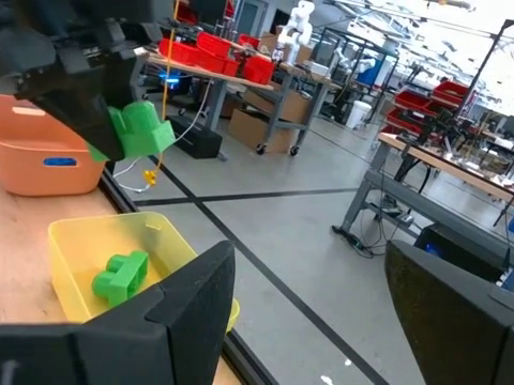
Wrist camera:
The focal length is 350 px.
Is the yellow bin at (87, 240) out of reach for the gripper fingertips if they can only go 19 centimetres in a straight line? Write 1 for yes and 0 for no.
1
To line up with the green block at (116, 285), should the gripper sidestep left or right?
left
